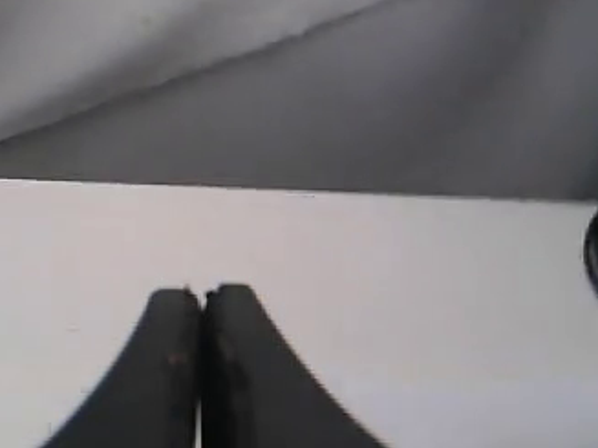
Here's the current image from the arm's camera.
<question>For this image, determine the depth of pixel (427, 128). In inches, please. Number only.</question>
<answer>44.1</answer>
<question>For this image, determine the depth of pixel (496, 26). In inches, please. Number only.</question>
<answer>42.4</answer>
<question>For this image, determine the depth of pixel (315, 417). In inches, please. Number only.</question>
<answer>3.4</answer>
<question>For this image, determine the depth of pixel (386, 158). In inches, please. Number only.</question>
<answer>44.2</answer>
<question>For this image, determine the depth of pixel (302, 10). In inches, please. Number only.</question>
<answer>38.5</answer>
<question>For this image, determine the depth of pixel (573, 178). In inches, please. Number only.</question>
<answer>48.8</answer>
